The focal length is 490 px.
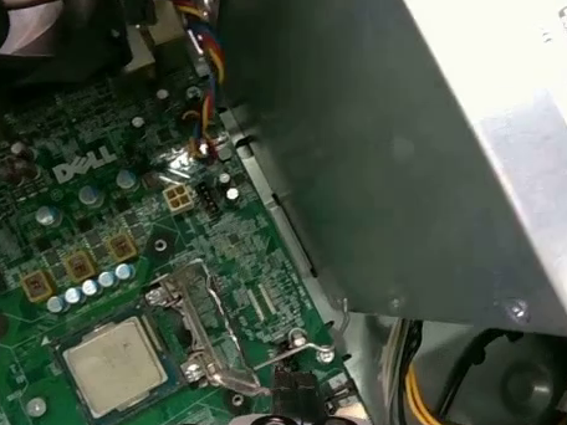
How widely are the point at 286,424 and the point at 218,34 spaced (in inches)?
6.19

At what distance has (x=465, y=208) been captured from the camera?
0.339 ft

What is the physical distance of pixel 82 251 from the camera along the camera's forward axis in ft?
0.663

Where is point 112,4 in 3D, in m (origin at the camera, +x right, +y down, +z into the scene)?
(-0.049, -0.059, 0.141)

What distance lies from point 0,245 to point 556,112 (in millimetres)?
204

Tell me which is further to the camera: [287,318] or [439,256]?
[287,318]

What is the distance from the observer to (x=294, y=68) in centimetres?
15.2

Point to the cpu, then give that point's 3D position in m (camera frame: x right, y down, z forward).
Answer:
(113, 364), at (-0.070, 0.063, 0.197)

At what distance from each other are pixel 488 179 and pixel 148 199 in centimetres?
15.8

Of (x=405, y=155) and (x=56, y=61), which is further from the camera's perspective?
(x=56, y=61)

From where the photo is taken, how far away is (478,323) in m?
0.119

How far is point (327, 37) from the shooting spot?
0.125 m

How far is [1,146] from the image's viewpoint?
20.4 centimetres

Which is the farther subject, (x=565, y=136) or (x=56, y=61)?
(x=56, y=61)

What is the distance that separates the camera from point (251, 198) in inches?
8.93

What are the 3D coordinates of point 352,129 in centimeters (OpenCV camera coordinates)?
(1.9, -2.2, 13.5)

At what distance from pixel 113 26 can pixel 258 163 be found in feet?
0.335

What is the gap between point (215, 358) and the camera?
0.212m
